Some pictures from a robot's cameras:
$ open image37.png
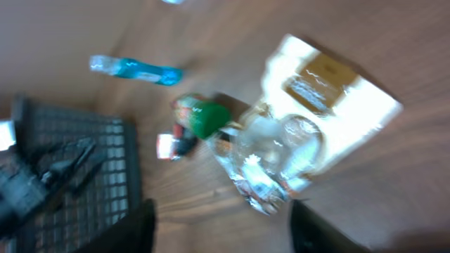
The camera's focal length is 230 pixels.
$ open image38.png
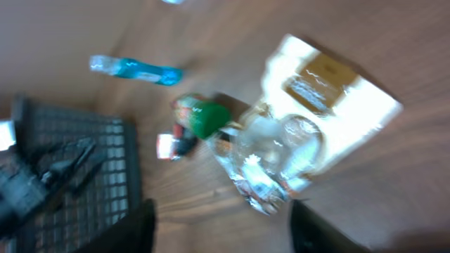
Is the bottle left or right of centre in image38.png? left
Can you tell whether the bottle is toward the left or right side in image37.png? left
